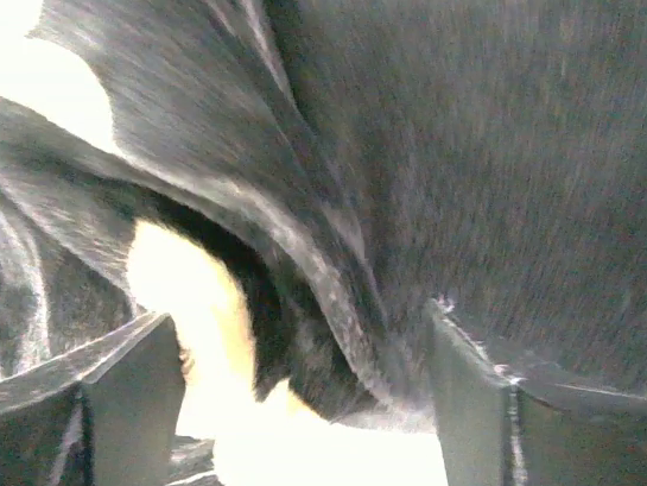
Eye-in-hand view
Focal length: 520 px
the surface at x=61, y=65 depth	14 cm
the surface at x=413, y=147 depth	17 cm
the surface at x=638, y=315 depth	22 cm
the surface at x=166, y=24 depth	14 cm
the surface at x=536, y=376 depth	8 cm
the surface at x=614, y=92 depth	17 cm
